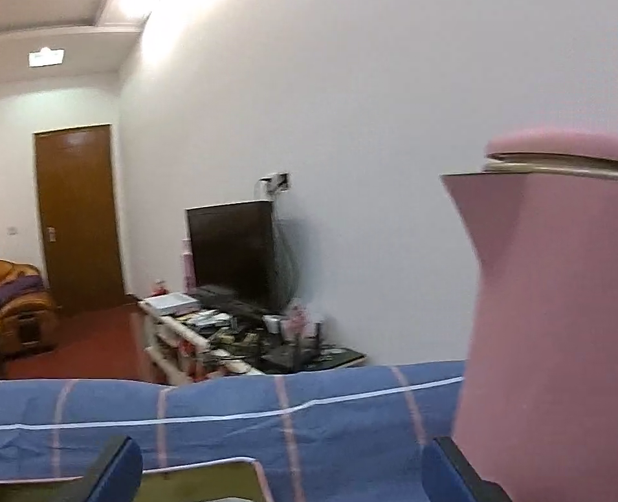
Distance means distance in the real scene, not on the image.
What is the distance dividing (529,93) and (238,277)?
1337mm

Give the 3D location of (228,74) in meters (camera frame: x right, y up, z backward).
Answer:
(-0.393, 0.941, -1.917)

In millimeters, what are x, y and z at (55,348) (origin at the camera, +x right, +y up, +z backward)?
(-2117, -729, -2774)

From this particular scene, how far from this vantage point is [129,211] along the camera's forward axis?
379.6 cm

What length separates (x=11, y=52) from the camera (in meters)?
2.663

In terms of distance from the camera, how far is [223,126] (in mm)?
2019

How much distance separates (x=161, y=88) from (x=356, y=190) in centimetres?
218.3

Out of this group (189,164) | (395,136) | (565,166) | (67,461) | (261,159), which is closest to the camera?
(565,166)

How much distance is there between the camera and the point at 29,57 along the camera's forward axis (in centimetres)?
291.5

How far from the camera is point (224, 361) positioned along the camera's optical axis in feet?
4.407

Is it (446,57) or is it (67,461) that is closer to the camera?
(67,461)

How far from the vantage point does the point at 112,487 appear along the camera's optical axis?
78mm

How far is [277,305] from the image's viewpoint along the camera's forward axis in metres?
1.547

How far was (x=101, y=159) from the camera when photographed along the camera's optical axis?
3925mm

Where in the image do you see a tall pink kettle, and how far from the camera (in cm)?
(598, 352), 9.6 cm

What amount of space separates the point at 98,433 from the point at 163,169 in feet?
9.376

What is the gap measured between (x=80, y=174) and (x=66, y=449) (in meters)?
4.337

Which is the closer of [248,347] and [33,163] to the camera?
[248,347]
